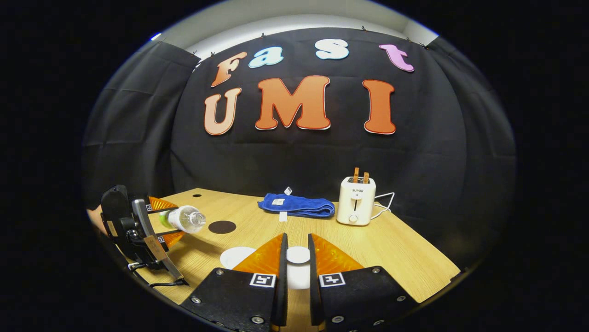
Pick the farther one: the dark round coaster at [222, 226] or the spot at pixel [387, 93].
I think the spot at pixel [387, 93].
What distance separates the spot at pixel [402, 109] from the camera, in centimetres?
Maybe 48 centimetres.
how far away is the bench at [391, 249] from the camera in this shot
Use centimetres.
About 27 centimetres.
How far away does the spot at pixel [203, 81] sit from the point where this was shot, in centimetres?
It's 77 centimetres away.
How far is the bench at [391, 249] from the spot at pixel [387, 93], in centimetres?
Around 69 centimetres, point to point.
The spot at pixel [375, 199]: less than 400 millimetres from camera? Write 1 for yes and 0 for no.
0
